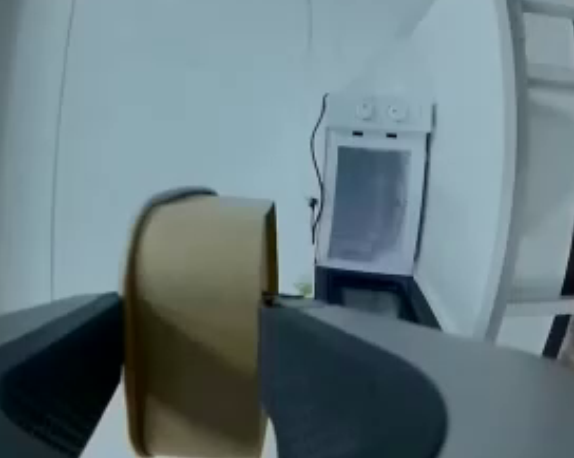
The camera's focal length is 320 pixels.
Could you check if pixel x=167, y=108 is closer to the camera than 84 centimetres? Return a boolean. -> false
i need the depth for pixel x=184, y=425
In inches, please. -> Roughly 4.4 inches from the viewpoint.
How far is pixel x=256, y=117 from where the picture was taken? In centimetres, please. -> It's roughly 118.6 centimetres from the lens.
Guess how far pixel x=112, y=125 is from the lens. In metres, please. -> 1.252 metres or so.
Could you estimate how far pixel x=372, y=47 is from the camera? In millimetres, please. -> Around 1067 millimetres.
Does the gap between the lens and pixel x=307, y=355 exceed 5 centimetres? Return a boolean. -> true
